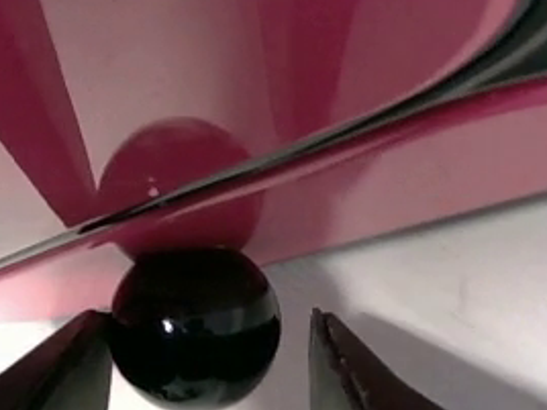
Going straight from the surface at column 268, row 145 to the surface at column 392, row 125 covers 14 mm.
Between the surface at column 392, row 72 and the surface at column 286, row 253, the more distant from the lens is the surface at column 286, row 253.
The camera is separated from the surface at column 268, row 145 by 87 mm.
